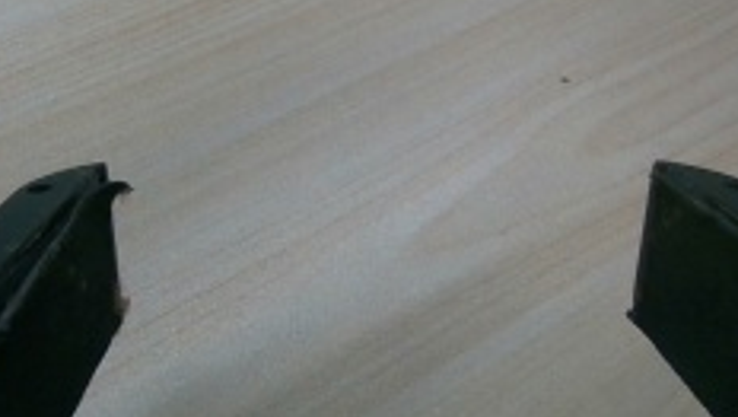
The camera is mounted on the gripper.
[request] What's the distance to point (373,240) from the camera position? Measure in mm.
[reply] 149 mm
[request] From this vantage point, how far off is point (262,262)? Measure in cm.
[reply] 14.3 cm
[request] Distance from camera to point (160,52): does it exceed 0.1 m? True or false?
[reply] True
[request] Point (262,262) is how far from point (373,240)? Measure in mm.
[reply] 24 mm
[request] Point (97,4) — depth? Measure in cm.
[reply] 16.6 cm
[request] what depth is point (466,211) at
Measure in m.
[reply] 0.156 m
